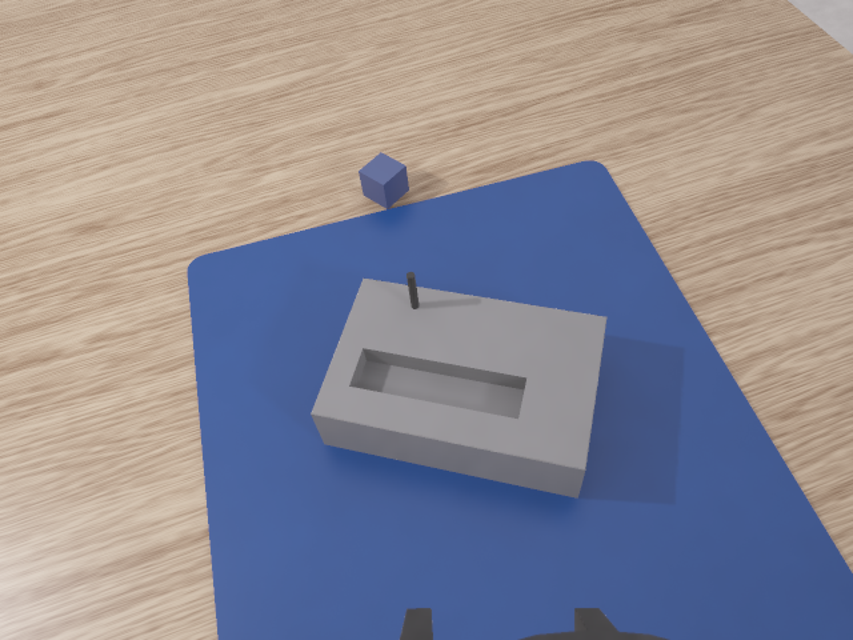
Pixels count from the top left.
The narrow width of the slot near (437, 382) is 2.4 centimeters.
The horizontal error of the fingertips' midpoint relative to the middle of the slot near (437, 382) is 15.4 centimeters.
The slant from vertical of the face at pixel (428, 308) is 90°.
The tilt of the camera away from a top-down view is 35°.
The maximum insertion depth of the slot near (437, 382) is 1.3 centimeters.
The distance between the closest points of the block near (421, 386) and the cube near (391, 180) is 8.7 centimeters.
